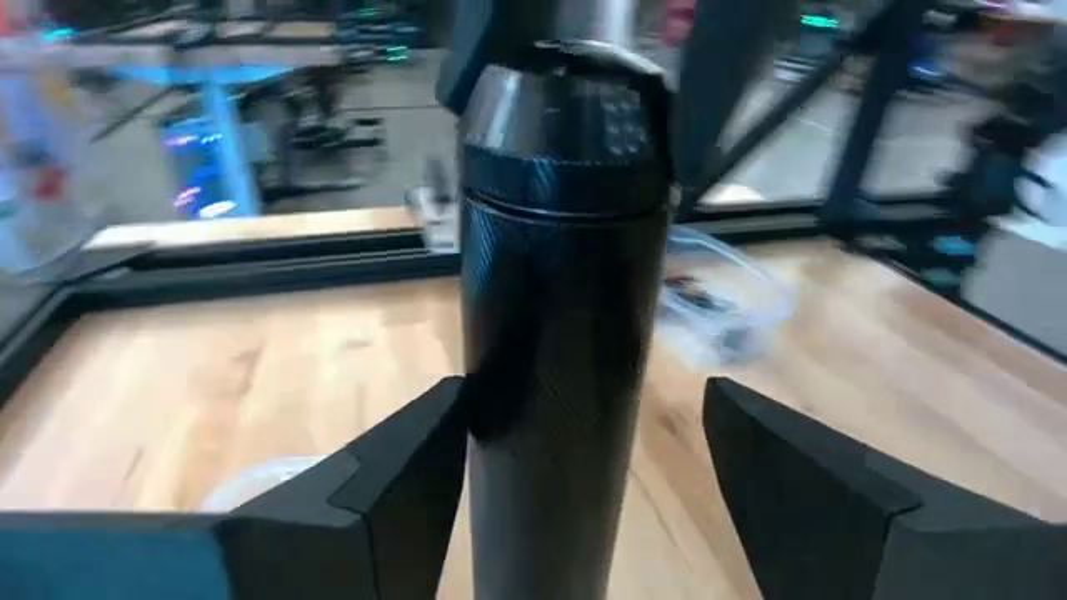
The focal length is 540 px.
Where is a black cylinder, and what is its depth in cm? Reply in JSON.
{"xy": [564, 172], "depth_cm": 7.8}
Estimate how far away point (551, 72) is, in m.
0.08
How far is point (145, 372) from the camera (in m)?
0.38
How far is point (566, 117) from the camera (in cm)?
7.8
